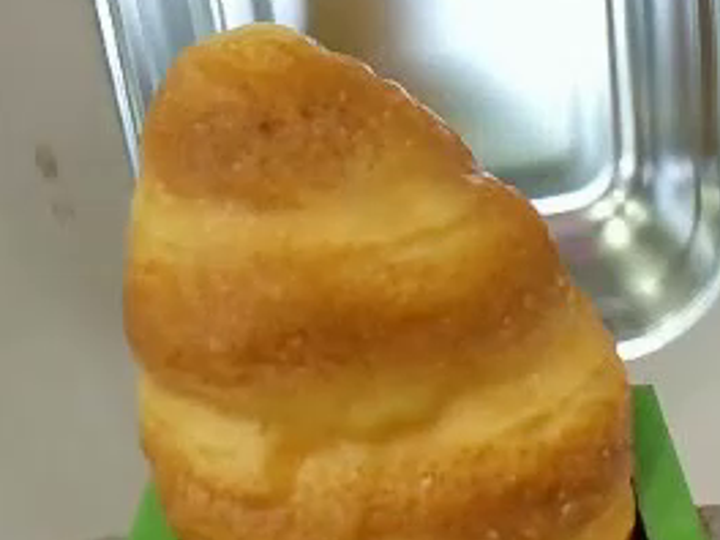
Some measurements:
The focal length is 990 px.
Q1. Depth-wise, which is further back, point [271, 77] or point [590, 72]? Format: JSON
A1. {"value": "point [590, 72]"}

Q2. how far away is point [304, 83] from the camera in this shot
(in mm) Format: JSON
A2. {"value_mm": 97}

Q3. How far back from the lens is point [118, 39], in mm? Format: JSON
A3. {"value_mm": 190}

Q4. Point [587, 325] and point [590, 72]: distance, in mm? Format: JSON
A4. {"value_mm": 151}

Q5. Find the real distance, not the image one, between point [304, 83] and point [279, 225]. (in mm) Format: JSON
A5. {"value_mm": 14}

